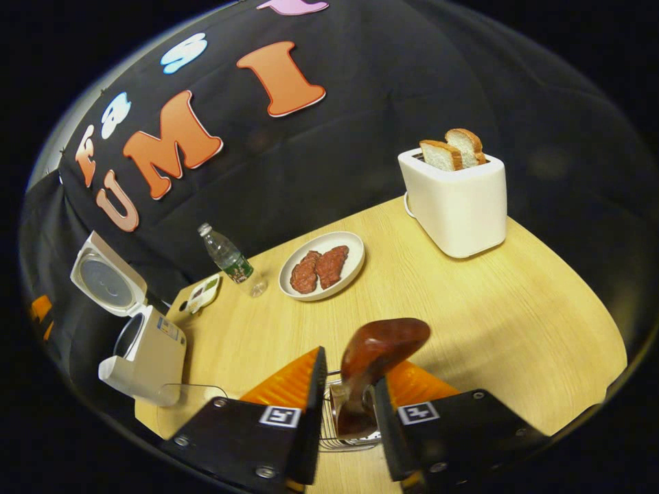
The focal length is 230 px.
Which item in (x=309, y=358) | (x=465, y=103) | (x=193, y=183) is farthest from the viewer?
(x=193, y=183)

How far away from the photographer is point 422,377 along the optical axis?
8.9 cm

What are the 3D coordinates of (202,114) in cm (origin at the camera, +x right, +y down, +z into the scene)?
(-36.9, -42.8, 44.0)

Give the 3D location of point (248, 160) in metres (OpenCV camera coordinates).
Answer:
(-0.228, -0.274, 0.547)

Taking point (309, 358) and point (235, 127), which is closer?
point (309, 358)

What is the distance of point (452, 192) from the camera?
0.232 m

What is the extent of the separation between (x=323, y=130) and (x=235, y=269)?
17.63 inches

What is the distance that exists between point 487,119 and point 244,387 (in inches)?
37.39

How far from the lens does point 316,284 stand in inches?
16.94

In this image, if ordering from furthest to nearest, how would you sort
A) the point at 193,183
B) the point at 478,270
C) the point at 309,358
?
the point at 193,183 → the point at 478,270 → the point at 309,358

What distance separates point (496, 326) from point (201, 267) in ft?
3.052

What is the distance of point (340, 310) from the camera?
34.9cm

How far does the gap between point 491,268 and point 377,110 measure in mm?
500

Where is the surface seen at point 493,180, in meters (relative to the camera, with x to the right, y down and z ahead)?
(0.205, -0.098, 0.210)

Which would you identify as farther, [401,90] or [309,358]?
[401,90]

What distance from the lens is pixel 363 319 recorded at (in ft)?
1.023

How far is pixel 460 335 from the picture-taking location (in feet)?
0.700

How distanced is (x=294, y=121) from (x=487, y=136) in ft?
1.851

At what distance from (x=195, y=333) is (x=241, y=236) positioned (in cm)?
38.5

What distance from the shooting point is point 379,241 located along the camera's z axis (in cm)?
46.0

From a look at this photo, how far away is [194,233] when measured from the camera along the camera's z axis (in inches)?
27.09

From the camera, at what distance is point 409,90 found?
0.416 m

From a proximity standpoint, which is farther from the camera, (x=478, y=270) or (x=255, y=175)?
(x=255, y=175)
